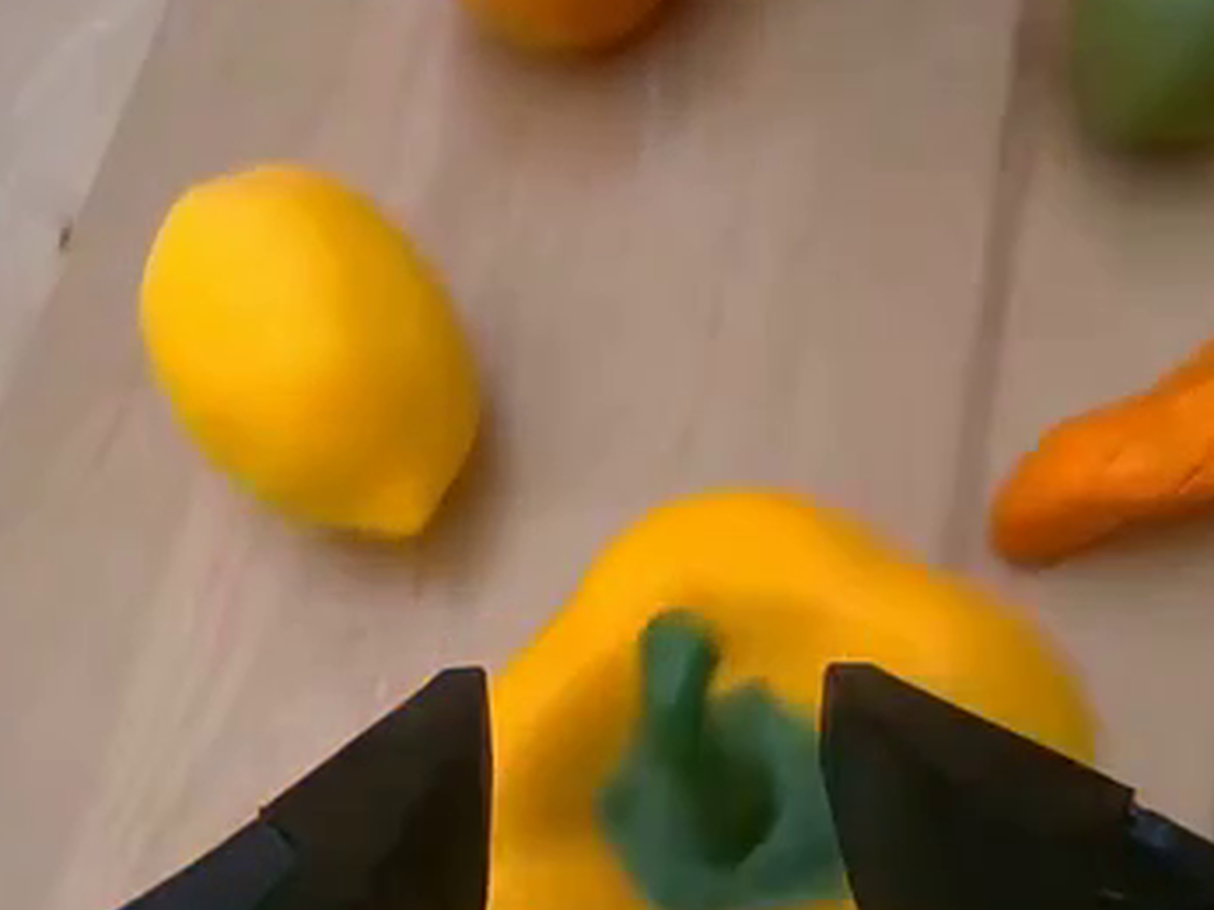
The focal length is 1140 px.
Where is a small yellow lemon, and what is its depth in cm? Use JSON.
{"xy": [309, 351], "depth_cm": 17.3}
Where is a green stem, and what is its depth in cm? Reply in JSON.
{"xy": [764, 782], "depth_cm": 12.2}
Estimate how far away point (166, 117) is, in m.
0.251
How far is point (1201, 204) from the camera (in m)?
0.215
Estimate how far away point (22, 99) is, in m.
0.257
